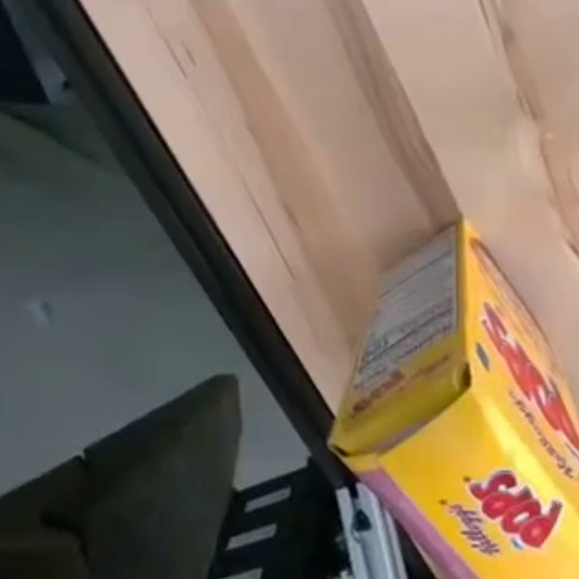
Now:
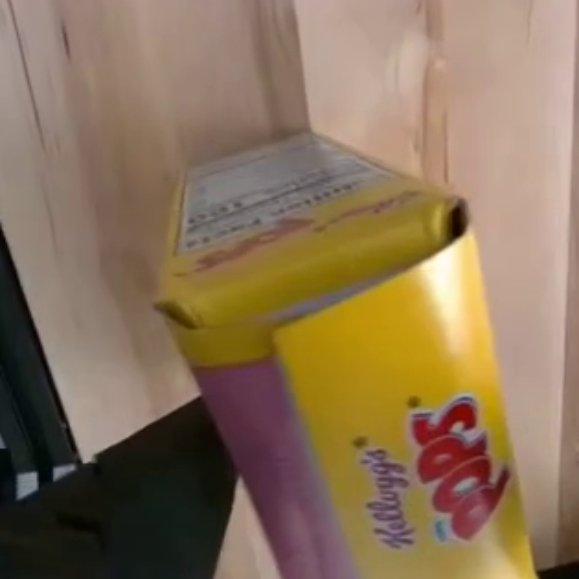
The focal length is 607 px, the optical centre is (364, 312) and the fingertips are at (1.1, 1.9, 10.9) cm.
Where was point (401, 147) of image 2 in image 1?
[538, 208]
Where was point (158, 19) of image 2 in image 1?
[342, 184]
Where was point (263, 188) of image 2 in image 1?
[401, 323]
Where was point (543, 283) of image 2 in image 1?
out of view
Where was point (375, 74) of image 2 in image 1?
[500, 161]
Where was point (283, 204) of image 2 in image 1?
[402, 350]
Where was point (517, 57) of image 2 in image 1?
out of view
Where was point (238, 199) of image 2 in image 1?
[387, 336]
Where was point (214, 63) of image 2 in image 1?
[382, 197]
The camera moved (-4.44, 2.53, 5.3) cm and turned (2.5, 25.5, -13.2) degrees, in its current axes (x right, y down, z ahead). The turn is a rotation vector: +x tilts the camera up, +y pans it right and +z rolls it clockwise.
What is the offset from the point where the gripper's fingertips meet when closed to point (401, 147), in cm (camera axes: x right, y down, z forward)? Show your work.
Same point in image 1: (538, 208)
Lens distortion: small
Without the rotation = (538, 208) rotated by (-2.5, -25.5, 13.2) degrees = (280, 248)
Parallax in x = 280 - 401 = -121 px
Pixels from centre = 280 - 364 = -84 px
Depth = (focal length * move right - pixels from centre * move ahead) / parallax = (607 * (-4.44) - (-84) * 5.3) / (-121) = (-2695.08 - (-445.2)) / (-121) = -2249.88 / (-121) = 18.6 cm
Right of the camera = (x - centre x) * depth / focal length = (401 - 364) * 18.6 / 607 = 1.1 cm
Down from the camera = (y - centre y) * depth / focal length = (147 - 312) * 18.6 / 607 = -5.1 cm
Offset = (right, down, depth) - fingertips = (1.1, -5.1, 18.6) - (1.1, 1.9, 10.9) = (0.0, -7.0, 7.7) cm
Between the fingers? no
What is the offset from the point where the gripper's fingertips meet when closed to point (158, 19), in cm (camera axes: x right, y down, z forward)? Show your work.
Same point in image 1: (342, 184)
Lens distortion: small
Without the rotation = (342, 184) rotated by (-2.5, -25.5, 13.2) degrees = (84, 163)
Parallax in y = 163 - 19 = 144 px
Pixels from centre = 163 - 312 = -149 px
Depth = (focal length * move down - pixels from centre * move ahead) / parallax = (607 * 2.53 - (-149) * 5.3) / 144 = (1535.71 - (-789.7)) / 144 = 2325.41 / 144 = 16.1 cm
Right of the camera = (x - centre x) * depth / focal length = (158 - 364) * 16.1 / 607 = -5.5 cm
Down from the camera = (y - centre y) * depth / focal length = (19 - 312) * 16.1 / 607 = -7.8 cm
Offset = (right, down, depth) - fingertips = (-5.5, -7.8, 16.1) - (1.1, 1.9, 10.9) = (-6.6, -9.7, 5.2) cm
Between the fingers? no
